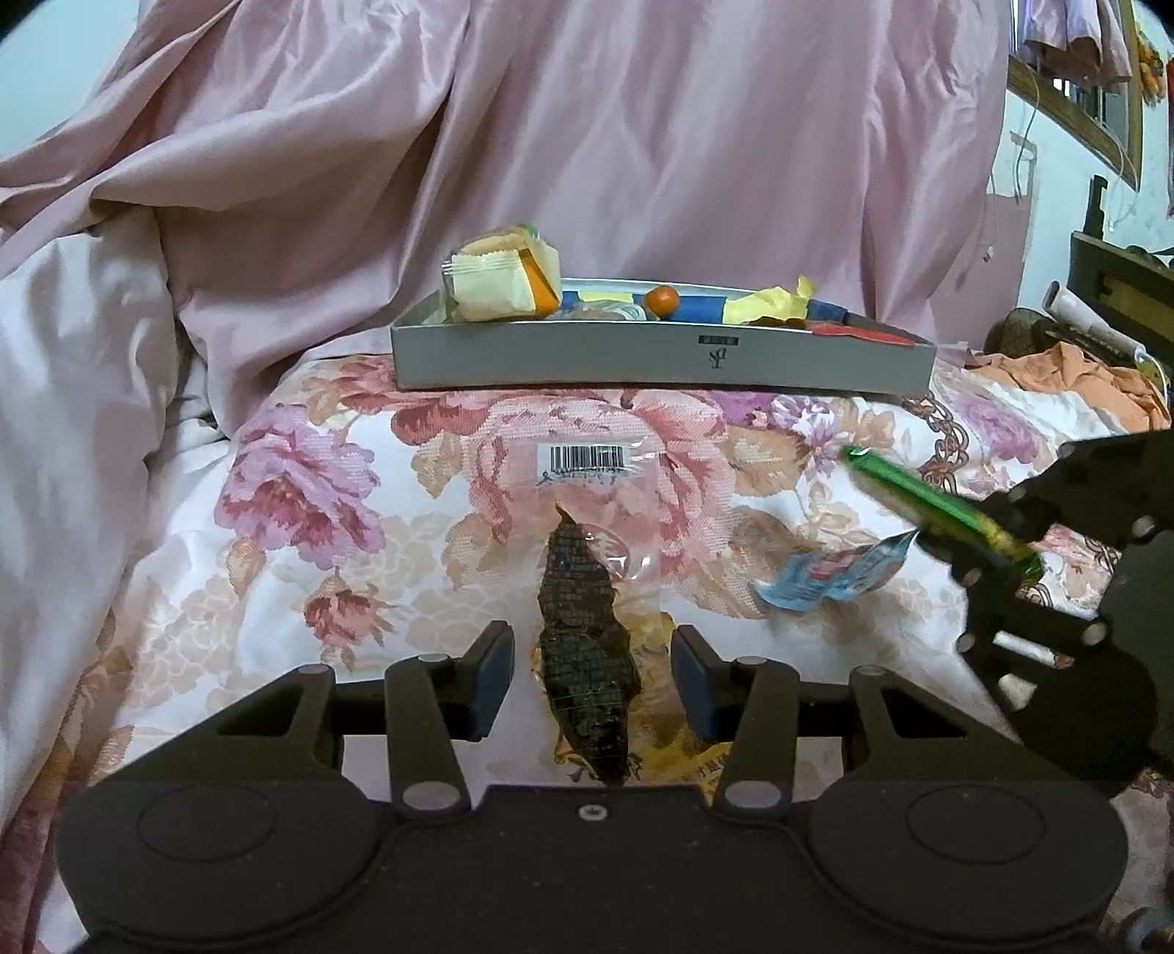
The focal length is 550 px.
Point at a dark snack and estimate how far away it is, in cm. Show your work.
Position in the image: (582, 624)
Edges: (540, 655), (629, 634)
Span in pixels = √((629 − 540)² + (655 − 634)²) = 91 px
True span ≈ 2.5 cm
Distance from the camera = focal length × true span / span in pixels = 550 × 2.5 / 91 = 15.1 cm
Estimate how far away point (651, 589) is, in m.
0.274
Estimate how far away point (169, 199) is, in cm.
20.7
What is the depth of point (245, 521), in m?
0.260
